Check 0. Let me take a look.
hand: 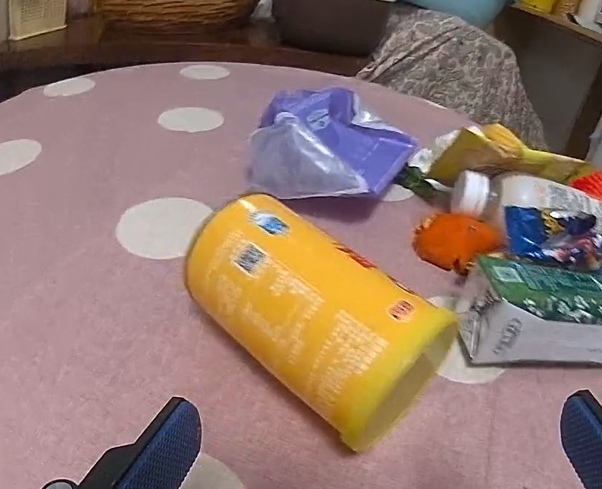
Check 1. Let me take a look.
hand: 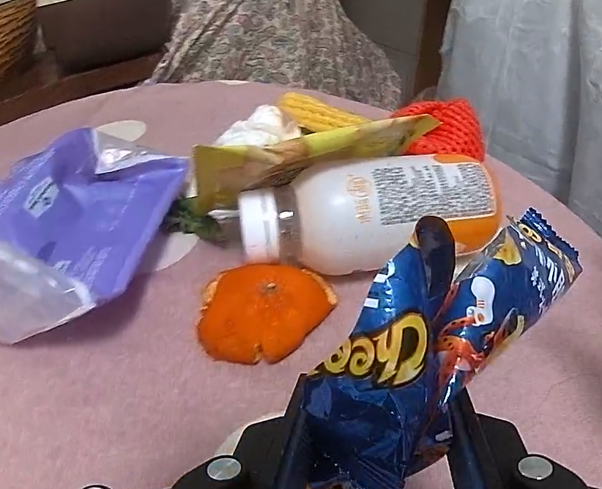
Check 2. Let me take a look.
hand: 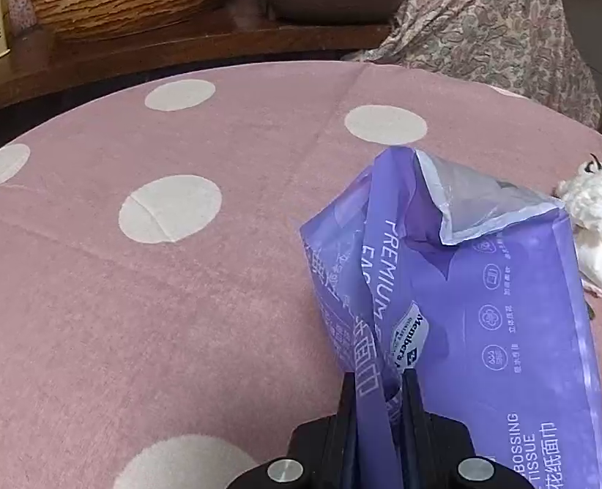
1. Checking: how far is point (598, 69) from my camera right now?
92.5 centimeters
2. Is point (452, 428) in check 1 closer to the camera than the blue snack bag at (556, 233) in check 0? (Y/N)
Y
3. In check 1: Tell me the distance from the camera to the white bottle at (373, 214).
21.5 centimeters
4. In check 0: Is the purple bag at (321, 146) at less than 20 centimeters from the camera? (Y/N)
N
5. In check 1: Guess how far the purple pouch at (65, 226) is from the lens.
24.6 centimeters
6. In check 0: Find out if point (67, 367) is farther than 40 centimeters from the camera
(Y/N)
N
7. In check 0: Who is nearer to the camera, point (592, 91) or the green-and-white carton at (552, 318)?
the green-and-white carton at (552, 318)
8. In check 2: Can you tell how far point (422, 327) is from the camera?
12.4 centimeters
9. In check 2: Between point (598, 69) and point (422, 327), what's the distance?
119.0 centimeters
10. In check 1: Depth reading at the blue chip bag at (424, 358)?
8.4 centimeters
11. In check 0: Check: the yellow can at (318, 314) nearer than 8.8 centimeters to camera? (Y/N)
N
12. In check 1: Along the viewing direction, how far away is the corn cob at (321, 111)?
33.0 centimeters
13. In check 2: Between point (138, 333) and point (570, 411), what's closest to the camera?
point (570, 411)
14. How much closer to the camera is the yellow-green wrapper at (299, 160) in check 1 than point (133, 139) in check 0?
18.7 centimeters
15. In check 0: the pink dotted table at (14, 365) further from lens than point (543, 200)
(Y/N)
N
